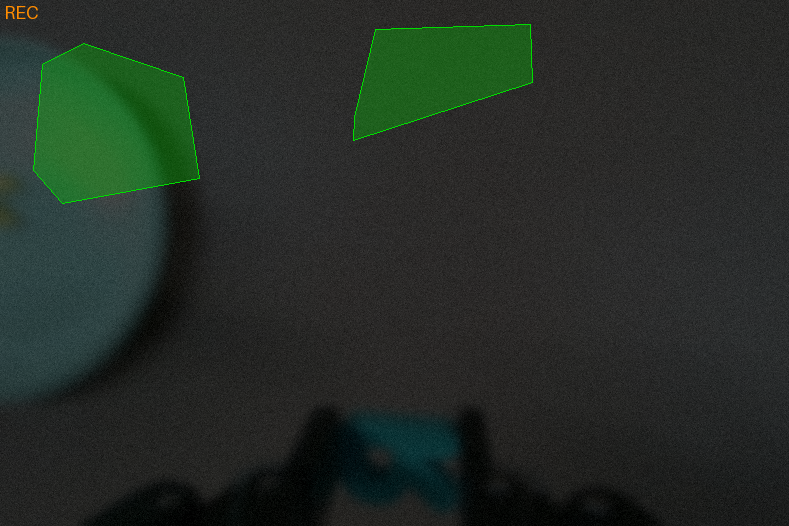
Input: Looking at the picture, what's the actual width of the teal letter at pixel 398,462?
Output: Approximately 2.8 cm
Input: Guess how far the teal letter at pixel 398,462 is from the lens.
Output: Approximately 14.3 cm
